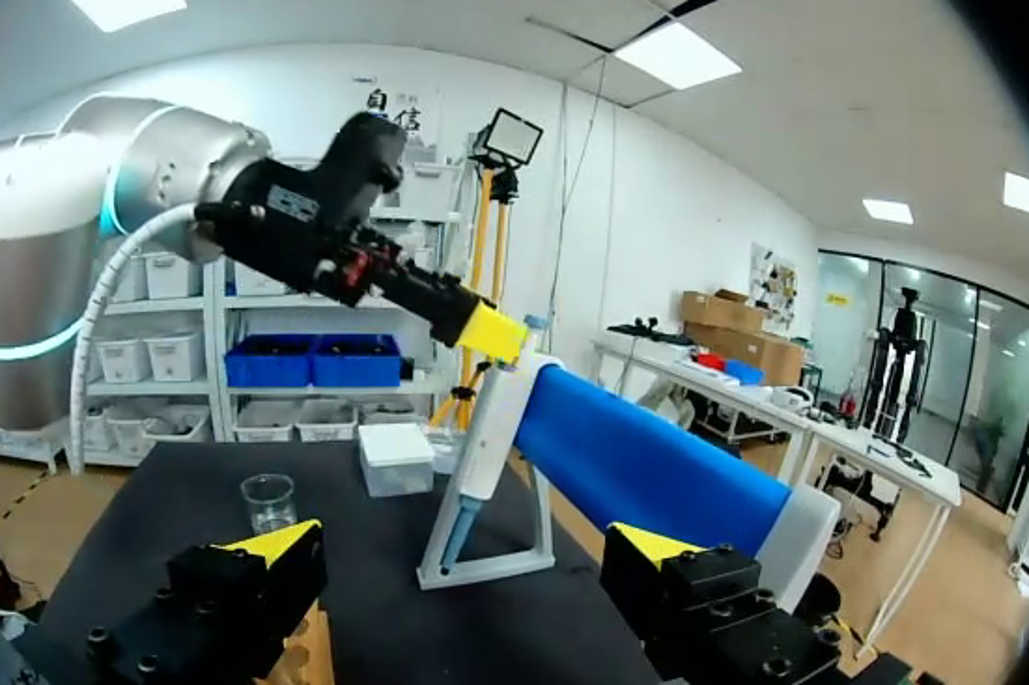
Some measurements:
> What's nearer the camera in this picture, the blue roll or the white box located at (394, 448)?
the blue roll
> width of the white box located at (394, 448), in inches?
4 inches
